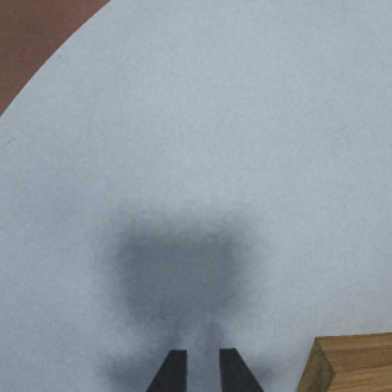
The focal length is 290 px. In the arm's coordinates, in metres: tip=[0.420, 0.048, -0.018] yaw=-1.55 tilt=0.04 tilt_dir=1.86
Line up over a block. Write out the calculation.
Block: at (359, 376)
Where the gripper would land: (205, 294)
Offset right in the picture ≈ 0.071 m
Offset up in the picture ≈ -0.033 m
Picture right, in the arm's axes = (cos(yaw), sin(yaw)) = (cos(-1.55), sin(-1.55)) = (0.021, -1.000)
Picture up, in the arm's axes = (-sin(yaw), cos(yaw)) = (1.000, 0.021)
Move = offset right × picture right + offset up × picture up = 0.071 × (0.021, -1.000) + (-0.033) × (1.000, 0.021) = (-0.032, -0.072) m
New position = tip + move = (0.420, 0.048) + (-0.032, -0.072) = (0.388, -0.024) m
Distance to move = √((-0.032)² + (-0.072)²) = 0.079 m
Lined up before moving (within 0.02 m)? 0.079 ≥ 0.02, so no
